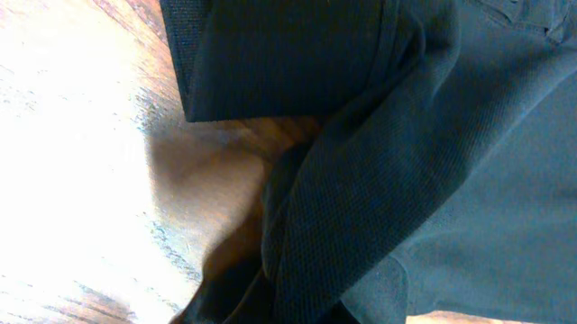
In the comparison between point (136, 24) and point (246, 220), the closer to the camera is point (136, 24).
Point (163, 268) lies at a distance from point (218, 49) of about 9.6 cm.
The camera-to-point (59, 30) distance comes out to 9.8 cm.
